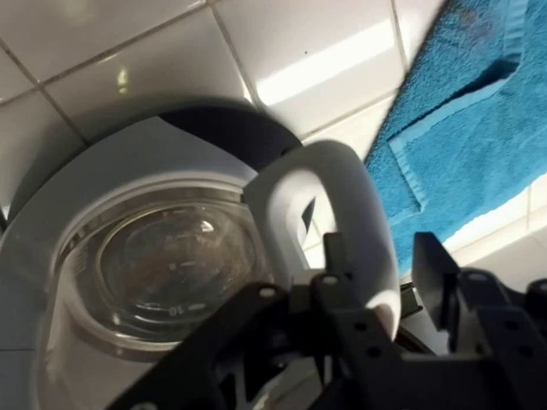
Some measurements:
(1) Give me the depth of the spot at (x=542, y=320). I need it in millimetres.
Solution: about 111 millimetres
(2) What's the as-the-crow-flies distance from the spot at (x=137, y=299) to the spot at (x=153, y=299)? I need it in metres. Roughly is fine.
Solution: about 0.01 metres
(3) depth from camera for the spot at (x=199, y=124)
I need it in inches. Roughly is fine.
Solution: about 11 inches
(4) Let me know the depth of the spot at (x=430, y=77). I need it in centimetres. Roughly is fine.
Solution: about 31 centimetres
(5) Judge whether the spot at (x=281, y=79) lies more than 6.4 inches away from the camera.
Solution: yes
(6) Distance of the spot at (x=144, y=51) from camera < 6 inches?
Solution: no
